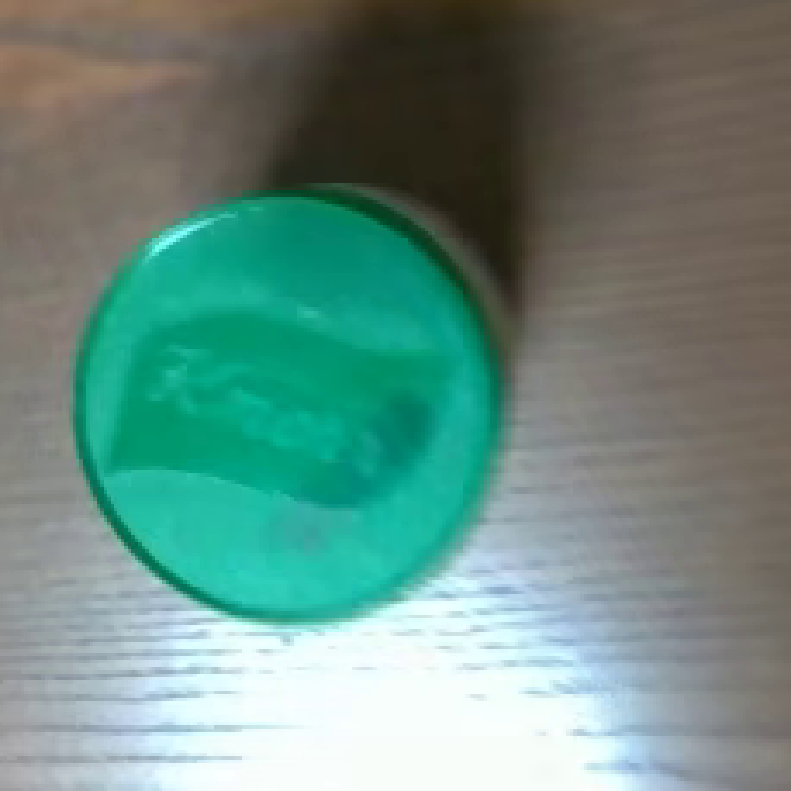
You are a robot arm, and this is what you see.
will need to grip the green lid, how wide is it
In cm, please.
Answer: 6.4 cm
